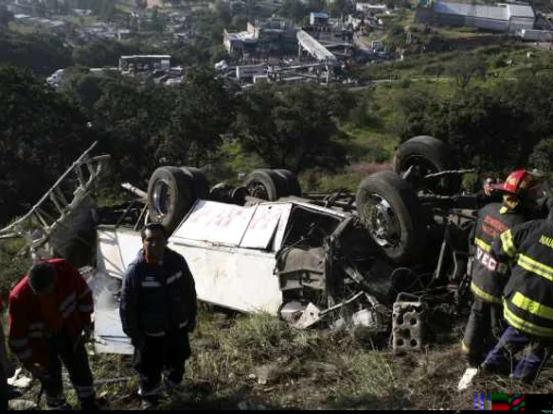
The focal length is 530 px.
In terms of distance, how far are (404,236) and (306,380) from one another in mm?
1546

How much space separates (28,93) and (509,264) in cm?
1819

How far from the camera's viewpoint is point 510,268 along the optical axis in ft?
10.2

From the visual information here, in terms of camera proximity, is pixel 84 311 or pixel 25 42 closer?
pixel 84 311

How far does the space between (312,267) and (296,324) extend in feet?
1.77

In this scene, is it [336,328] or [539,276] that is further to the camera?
[336,328]

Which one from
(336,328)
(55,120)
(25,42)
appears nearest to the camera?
(336,328)

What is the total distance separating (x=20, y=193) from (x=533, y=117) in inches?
678

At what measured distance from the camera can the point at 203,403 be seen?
3.39m

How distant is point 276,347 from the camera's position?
4124 mm

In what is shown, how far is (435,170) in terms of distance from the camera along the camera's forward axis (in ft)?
18.8

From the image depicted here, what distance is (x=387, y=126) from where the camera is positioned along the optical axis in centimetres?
3109

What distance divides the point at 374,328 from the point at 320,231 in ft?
4.63

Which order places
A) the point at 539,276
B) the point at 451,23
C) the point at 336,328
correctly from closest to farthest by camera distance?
the point at 539,276 → the point at 336,328 → the point at 451,23

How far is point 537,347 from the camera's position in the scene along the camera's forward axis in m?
2.93

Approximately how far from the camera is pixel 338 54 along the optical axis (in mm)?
71599

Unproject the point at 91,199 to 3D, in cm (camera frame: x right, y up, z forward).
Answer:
(-229, 9, 669)

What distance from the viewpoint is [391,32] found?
7535cm

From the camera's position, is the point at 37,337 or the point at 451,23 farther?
the point at 451,23

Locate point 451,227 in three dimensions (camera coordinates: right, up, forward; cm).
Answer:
(149, -17, 448)

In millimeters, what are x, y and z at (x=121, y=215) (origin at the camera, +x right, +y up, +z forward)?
(-1907, -111, 6639)

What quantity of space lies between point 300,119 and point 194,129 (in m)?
4.16

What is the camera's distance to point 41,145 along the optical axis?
17.4 meters
